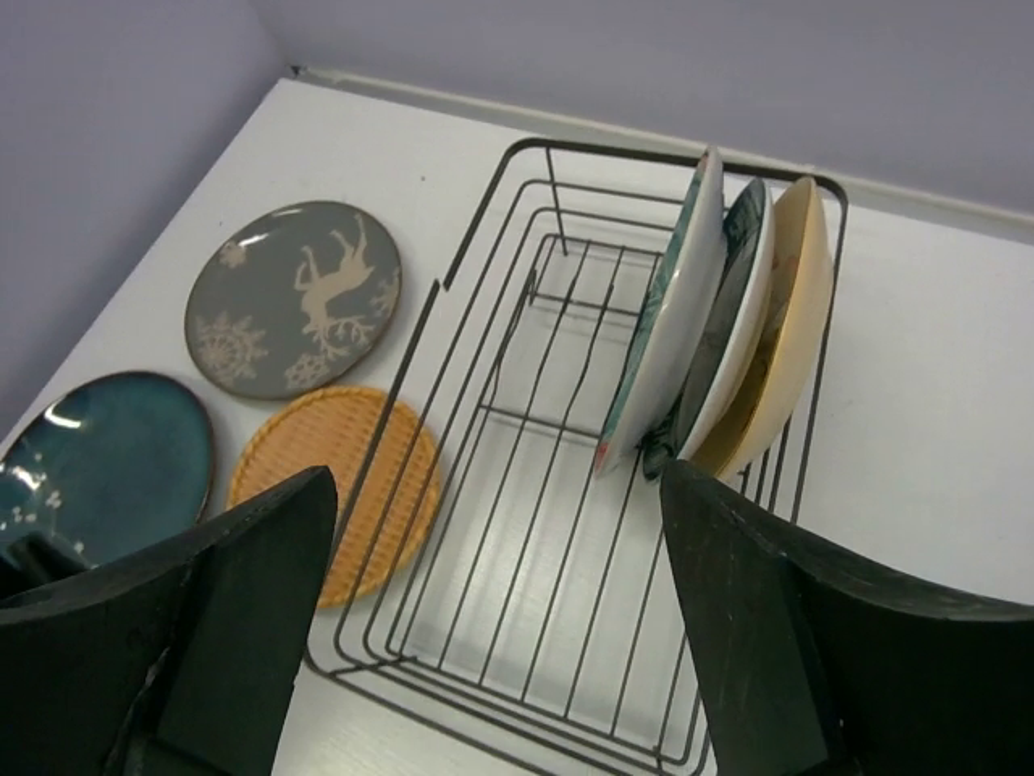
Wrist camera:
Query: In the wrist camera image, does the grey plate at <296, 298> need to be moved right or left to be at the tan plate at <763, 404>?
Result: right
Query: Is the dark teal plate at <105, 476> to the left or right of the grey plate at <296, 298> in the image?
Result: left
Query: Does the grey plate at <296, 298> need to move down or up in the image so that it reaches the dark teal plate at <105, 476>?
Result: down
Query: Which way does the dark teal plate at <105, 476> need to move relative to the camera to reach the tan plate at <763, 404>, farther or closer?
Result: closer
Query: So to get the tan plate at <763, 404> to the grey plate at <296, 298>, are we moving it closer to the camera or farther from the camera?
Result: farther
